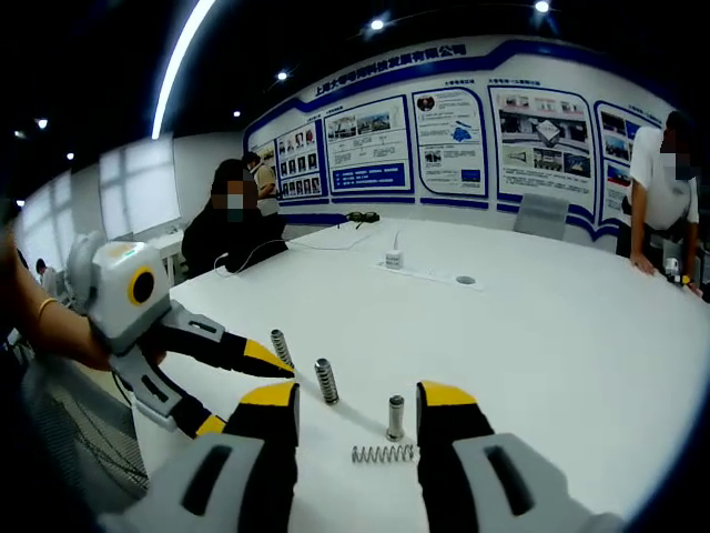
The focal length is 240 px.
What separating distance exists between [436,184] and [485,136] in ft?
2.305

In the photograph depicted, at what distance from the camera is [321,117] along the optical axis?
8.330ft

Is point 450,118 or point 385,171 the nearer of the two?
point 450,118

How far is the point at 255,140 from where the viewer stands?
3593 millimetres

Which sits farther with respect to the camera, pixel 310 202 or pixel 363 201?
pixel 310 202

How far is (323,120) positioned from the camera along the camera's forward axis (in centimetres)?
253.5

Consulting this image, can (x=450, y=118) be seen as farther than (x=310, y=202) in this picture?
No

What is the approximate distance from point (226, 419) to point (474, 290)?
1.475 ft

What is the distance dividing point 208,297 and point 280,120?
12.105ft

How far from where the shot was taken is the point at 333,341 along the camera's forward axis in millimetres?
319

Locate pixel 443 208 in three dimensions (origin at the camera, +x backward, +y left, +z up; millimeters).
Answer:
(-2118, -824, 649)

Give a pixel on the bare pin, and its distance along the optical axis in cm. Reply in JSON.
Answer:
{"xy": [396, 416], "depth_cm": 15.6}

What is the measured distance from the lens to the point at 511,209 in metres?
1.678

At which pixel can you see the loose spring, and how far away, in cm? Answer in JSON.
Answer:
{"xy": [383, 453], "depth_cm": 15.9}

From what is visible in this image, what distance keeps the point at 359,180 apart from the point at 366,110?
857 millimetres

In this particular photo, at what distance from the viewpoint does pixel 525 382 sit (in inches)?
7.76

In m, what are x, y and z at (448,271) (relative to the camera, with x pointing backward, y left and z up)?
(-0.507, -0.205, 0.007)

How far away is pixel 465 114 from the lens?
1.568m

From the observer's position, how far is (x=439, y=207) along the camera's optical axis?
2137 millimetres
